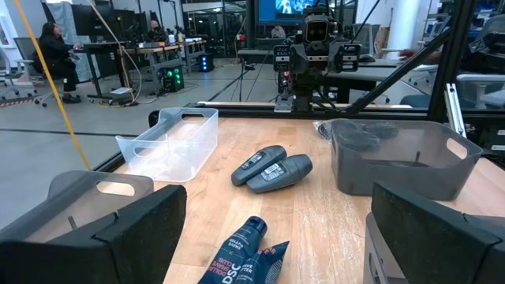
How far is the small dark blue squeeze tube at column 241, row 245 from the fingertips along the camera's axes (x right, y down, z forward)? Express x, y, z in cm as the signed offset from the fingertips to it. (-2.5, 9.3, 17.3)
